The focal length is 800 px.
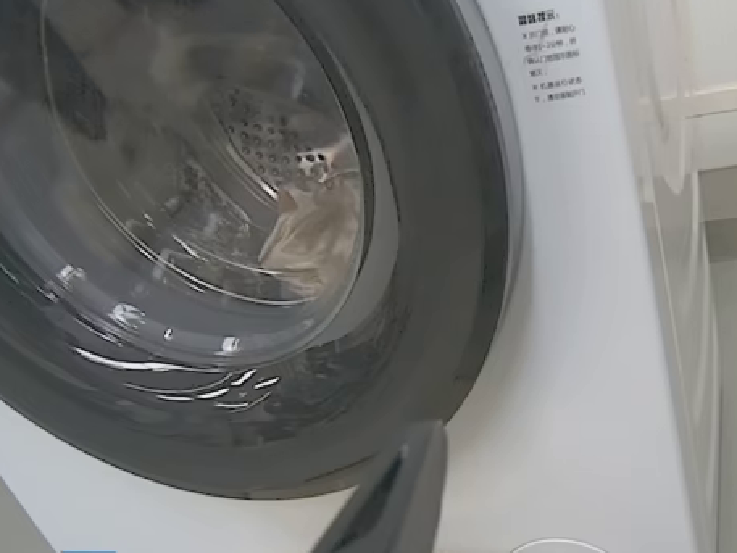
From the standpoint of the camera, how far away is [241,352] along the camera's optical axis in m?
0.585

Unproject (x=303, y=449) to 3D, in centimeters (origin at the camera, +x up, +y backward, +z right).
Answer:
(-11.0, -52.5, -3.9)

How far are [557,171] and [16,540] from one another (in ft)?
3.001

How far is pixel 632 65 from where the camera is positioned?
428mm

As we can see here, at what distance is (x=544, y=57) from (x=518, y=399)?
21.6cm

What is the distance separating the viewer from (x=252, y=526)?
0.654 m

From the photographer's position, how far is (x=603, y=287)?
0.440 metres

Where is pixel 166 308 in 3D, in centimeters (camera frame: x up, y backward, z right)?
(-2.5, -62.8, -14.0)

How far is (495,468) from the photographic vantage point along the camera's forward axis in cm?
53.3

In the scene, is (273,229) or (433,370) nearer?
(433,370)

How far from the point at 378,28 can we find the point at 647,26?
21.0 cm

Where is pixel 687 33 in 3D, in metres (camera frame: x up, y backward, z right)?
(0.347, -1.060, 0.442)

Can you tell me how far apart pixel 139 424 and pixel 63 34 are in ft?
0.849

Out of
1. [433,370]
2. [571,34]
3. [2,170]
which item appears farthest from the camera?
[2,170]

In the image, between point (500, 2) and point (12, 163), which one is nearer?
point (500, 2)

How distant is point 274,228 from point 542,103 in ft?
0.926

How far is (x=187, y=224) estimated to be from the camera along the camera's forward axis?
640mm

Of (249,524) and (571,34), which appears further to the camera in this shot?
(249,524)

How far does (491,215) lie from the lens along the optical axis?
1.327 ft

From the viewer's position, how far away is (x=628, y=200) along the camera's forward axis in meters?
0.412

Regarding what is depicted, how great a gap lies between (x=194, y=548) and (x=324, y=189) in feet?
1.042

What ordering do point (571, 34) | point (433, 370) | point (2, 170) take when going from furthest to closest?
point (2, 170)
point (433, 370)
point (571, 34)

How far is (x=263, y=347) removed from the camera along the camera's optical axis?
57.5 cm
